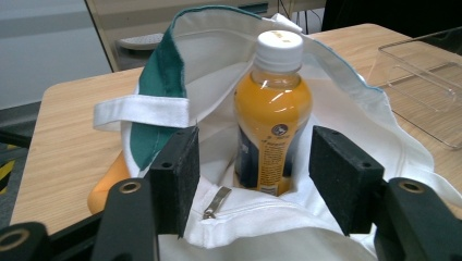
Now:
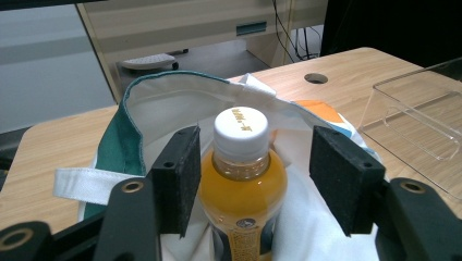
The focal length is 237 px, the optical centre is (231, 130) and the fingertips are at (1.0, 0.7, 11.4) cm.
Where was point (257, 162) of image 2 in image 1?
[292, 73]
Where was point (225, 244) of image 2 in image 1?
[254, 161]
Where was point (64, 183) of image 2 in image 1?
[109, 111]
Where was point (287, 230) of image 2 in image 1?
[305, 156]
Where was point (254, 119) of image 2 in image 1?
[291, 36]
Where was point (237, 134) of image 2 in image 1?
[279, 44]
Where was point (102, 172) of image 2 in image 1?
[147, 97]
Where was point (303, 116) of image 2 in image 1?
[320, 62]
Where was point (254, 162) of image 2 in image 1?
[289, 73]
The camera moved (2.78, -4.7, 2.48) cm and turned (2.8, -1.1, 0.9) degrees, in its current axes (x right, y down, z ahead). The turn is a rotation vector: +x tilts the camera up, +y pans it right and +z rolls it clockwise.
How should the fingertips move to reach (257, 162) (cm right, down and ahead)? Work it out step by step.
In image 1: (292, 73)
Lens distortion: small
With the camera's turn undone = (292, 73) rotated by (-2.8, 1.1, -0.9) degrees = (295, 84)
Disparity in y = 84 - 162 = -78 px
Pixels from centre = 84 - 130 = -46 px
Depth = (focal length × move down - pixels from centre × move ahead) / disparity = (237 × (-4.7) - (-46) × 2.48) / (-78) = (-1113.9 - (-114.08)) / (-78) = -999.82 / (-78) = 12.8 cm
Right of the camera = (x - centre x) × depth / focal length = (257 - 231) × 12.8 / 237 = 1.4 cm
Down from the camera = (y - centre y) × depth / focal length = (162 - 130) × 12.8 / 237 = 1.7 cm
Offset = (right, down, depth) - fingertips = (1.4, 1.7, 12.8) - (1.0, 0.7, 11.4) = (0.4, 1.0, 1.4) cm
Would the fingertips close on that exact spot? maybe
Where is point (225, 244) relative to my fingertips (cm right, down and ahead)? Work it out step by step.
In image 1: (254, 161)
Lens distortion: small
With the camera's turn undone = (254, 161) rotated by (-2.8, 1.1, -0.9) degrees = (259, 173)
Disparity in y = 173 - 244 = -71 px
Pixels from centre = 173 - 130 = 43 px
Depth = (focal length × move down - pixels from centre × move ahead) / disparity = (237 × (-4.7) - 43 × 2.48) / (-71) = (-1113.9 - 106.64) / (-71) = -1220.54 / (-71) = 17.2 cm
Right of the camera = (x - centre x) × depth / focal length = (225 - 231) × 17.2 / 237 = -0.4 cm
Down from the camera = (y - centre y) × depth / focal length = (244 - 130) × 17.2 / 237 = 8.3 cm
Offset = (right, down, depth) - fingertips = (-0.4, 8.3, 17.2) - (1.0, 0.7, 11.4) = (-1.4, 7.6, 5.8) cm
Would the fingertips close on that exact spot? no
